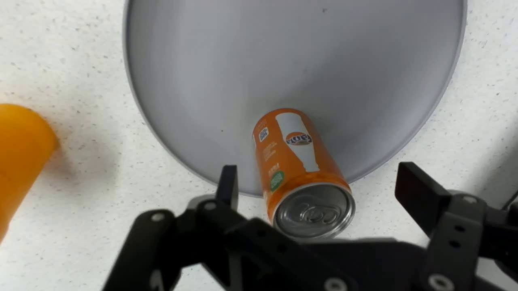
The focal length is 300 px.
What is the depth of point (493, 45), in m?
0.265
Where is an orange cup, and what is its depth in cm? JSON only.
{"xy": [20, 149], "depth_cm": 20.3}
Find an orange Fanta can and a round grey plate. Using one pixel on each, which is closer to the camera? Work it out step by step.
Orange Fanta can: pixel (295, 157), depth ≈ 19.6 cm
Round grey plate: pixel (202, 81), depth ≈ 24.0 cm
Comparison: 19.6 < 24.0
Closer: orange Fanta can
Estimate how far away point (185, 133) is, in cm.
25.6
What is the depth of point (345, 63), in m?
0.249
